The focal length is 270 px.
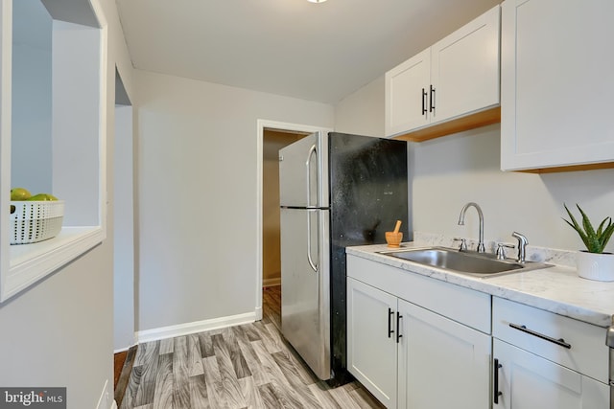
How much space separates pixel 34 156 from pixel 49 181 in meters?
0.20

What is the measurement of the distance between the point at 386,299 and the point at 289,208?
43.5 inches

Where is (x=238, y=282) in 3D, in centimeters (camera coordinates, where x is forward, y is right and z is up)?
(282, -70, -80)

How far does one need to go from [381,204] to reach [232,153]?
160 cm

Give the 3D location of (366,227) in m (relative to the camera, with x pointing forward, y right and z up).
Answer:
(1.98, 0.43, -0.17)

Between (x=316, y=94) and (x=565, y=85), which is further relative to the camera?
(x=316, y=94)

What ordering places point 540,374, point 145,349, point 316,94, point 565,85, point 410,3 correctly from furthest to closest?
point 316,94, point 145,349, point 410,3, point 565,85, point 540,374

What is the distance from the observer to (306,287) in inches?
80.8

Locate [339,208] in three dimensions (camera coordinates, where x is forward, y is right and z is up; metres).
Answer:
(1.86, 0.22, -0.03)

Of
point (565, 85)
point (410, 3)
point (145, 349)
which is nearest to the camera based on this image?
point (565, 85)

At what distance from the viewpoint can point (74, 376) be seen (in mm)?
1010

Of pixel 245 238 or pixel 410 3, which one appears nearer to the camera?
pixel 410 3

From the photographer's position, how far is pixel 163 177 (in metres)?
2.53

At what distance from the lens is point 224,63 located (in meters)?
2.36

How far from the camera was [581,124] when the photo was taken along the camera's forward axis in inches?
41.4

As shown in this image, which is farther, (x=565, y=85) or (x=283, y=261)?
(x=283, y=261)

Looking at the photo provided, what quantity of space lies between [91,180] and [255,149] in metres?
1.74

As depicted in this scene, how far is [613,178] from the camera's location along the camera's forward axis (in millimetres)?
1201

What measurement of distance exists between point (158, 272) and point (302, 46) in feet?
7.55

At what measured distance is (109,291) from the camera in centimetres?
153

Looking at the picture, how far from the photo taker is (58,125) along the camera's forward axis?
123 cm

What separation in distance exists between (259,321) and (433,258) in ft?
6.28

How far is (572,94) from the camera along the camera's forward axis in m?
1.07
